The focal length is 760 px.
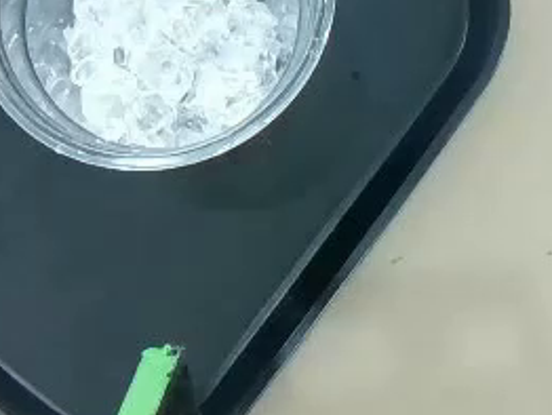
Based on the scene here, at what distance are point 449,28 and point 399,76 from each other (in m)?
0.029

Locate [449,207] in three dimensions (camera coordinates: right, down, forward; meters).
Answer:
(0.066, 0.001, 0.280)

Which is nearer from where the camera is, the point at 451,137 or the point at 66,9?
the point at 66,9

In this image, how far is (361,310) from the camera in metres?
0.278

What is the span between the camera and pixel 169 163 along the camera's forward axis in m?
0.177

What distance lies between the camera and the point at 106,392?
0.898 feet

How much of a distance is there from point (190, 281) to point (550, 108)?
0.155m

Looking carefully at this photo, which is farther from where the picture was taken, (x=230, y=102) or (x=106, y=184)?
(x=106, y=184)

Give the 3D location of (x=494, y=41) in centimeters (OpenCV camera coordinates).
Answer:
(8.2, -6.2, 27.0)

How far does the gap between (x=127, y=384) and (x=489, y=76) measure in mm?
178

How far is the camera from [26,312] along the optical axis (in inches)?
10.84

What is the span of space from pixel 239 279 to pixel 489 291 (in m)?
0.095

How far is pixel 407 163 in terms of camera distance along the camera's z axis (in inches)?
10.63

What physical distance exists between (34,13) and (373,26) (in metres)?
0.136

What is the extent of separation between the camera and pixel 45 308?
275 millimetres

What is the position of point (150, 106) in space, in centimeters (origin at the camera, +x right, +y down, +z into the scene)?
(-3.8, -3.0, 22.0)

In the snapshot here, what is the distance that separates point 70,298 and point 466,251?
15.1 centimetres

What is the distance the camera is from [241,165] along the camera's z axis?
10.96 inches

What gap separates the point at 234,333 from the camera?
27.5 cm

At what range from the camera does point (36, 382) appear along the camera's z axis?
27.4 cm

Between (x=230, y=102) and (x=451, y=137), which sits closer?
(x=230, y=102)
